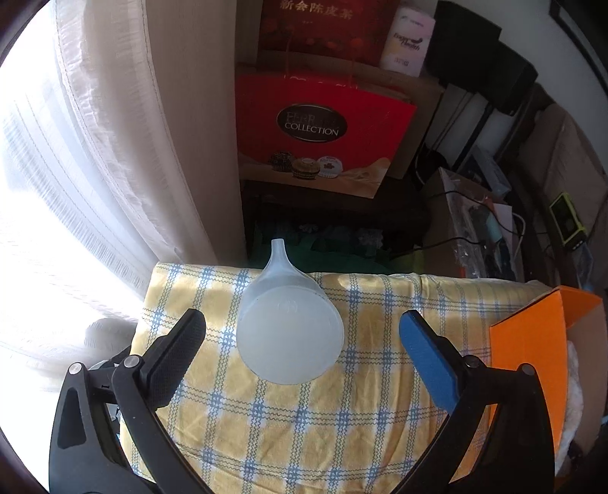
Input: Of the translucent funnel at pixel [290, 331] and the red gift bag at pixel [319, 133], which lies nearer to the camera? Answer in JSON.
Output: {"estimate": "translucent funnel"}
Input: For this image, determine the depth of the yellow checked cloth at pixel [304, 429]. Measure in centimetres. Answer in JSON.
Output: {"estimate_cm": 12}
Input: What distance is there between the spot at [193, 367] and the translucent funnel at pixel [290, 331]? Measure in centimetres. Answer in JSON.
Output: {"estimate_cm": 9}
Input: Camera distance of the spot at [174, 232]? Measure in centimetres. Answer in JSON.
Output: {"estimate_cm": 19}
